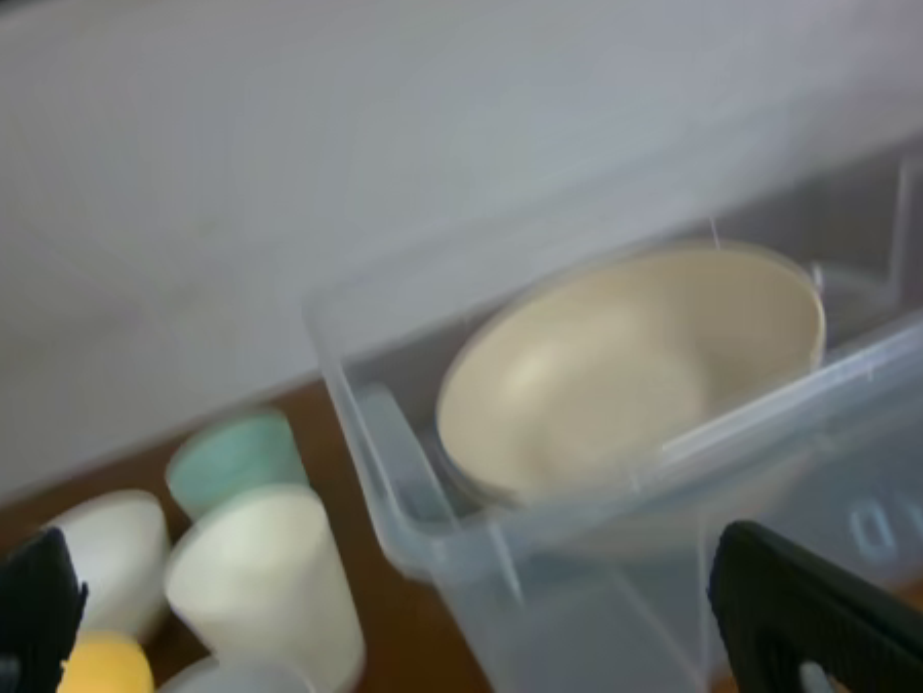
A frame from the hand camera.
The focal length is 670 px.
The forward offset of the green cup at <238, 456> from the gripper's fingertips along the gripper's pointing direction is 10 inches.
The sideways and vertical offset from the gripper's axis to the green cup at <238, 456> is 4 inches left and 7 inches down.
